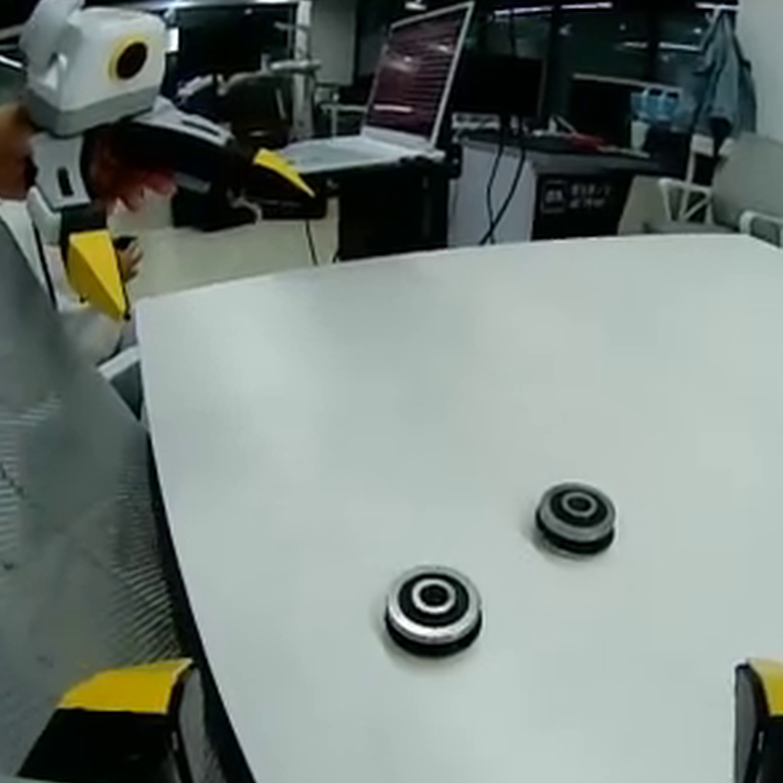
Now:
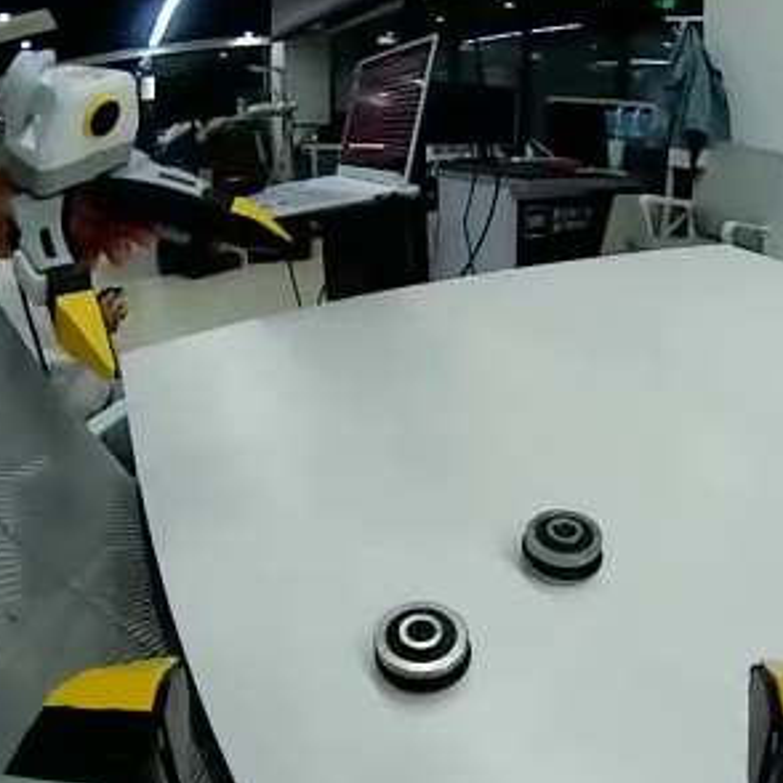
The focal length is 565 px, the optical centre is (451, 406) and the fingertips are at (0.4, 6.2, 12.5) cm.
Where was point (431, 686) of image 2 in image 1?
[441, 651]
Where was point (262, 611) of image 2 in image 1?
[271, 568]
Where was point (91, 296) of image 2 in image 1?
[107, 238]
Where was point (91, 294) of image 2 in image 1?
[107, 235]
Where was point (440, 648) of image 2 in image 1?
[452, 614]
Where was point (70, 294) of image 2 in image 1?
[85, 232]
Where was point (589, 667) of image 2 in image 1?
[597, 643]
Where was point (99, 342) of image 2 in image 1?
[112, 284]
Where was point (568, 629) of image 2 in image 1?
[578, 604]
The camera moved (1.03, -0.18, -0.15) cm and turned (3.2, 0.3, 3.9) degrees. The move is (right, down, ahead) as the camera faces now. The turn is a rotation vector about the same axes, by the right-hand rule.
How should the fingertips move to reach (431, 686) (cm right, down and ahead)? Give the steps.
Match in image 1: (441, 651)
Lens distortion: too large to triangulate
Depth by eye ≈ 22.0 cm
Right of the camera ≈ -0.9 cm
Down from the camera ≈ 11.9 cm
Offset = (right, down, depth) − fingertips = (-0.9, 11.9, 22.0) − (0.4, 6.2, 12.5) = (-1.3, 5.7, 9.5) cm
Is that point where the fingertips would close? no
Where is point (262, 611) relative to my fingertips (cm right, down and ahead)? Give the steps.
Match in image 1: (271, 568)
Lens distortion: too large to triangulate
Depth by eye ≈ 26.0 cm
Right of the camera ≈ -9.5 cm
Down from the camera ≈ 10.3 cm
Offset = (right, down, depth) − fingertips = (-9.5, 10.3, 26.0) − (0.4, 6.2, 12.5) = (-9.9, 4.1, 13.5) cm
Is that point where the fingertips would close? no
